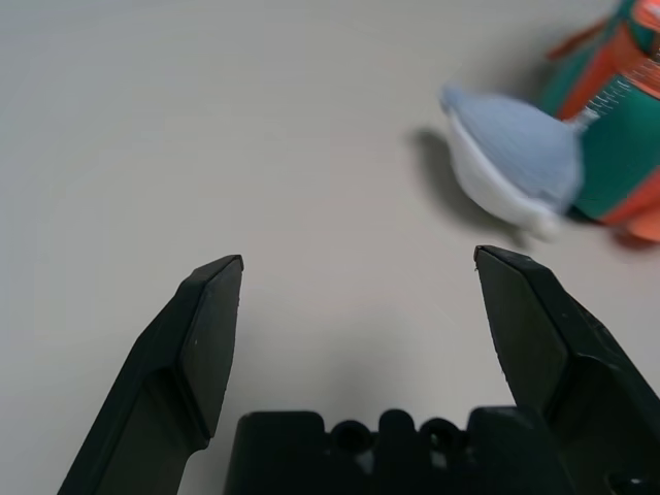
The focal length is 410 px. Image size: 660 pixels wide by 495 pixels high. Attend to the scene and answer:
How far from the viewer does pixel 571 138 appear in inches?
9.79

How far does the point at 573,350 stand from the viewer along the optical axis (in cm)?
7.7

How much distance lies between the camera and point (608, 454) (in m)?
0.072

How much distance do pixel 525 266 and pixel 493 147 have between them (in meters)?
0.171

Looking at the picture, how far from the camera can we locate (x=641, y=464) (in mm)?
66

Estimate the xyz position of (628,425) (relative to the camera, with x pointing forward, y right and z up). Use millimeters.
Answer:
(68, 50, -29)

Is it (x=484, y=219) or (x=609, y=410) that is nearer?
(x=609, y=410)

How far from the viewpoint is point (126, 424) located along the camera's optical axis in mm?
67

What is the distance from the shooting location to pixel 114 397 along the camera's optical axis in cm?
7.1

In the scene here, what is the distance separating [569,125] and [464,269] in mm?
112

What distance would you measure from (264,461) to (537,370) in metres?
0.061

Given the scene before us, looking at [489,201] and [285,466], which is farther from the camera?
[489,201]

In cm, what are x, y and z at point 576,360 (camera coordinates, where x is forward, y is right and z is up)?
(7.6, 4.6, -2.1)

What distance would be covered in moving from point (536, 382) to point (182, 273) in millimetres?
194

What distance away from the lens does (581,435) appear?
7.9 cm

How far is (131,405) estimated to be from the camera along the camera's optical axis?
6.9cm
